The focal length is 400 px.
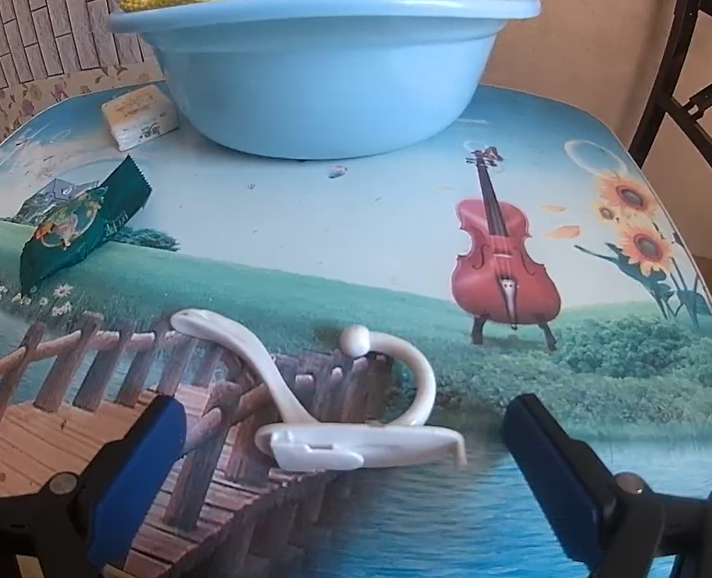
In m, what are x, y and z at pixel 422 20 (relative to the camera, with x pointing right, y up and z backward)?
(0.025, 0.100, -0.125)

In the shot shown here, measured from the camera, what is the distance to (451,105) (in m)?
0.193

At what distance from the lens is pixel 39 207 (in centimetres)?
19.2

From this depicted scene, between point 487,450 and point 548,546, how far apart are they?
0.120 feet

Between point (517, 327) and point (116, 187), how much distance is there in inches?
7.94

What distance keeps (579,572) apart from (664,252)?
0.165 metres

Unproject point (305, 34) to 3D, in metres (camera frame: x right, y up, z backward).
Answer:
(-0.018, 0.095, -0.127)

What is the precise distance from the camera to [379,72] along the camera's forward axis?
15.1 centimetres

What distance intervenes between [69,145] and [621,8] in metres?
0.832

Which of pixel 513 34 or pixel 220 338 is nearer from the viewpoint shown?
pixel 220 338

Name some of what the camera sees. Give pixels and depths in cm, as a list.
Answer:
- blue basin (321, 84): 15.2 cm
- white plastic hook (348, 431): 10.1 cm
- table (414, 575): 8.6 cm

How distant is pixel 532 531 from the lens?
9.1cm

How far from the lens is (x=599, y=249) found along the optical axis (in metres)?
0.167

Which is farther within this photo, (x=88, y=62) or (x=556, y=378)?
(x=88, y=62)

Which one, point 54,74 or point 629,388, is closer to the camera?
point 629,388

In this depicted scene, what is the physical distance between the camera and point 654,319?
14.0 centimetres

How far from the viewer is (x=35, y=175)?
0.221 metres

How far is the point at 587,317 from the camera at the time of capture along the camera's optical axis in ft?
0.463
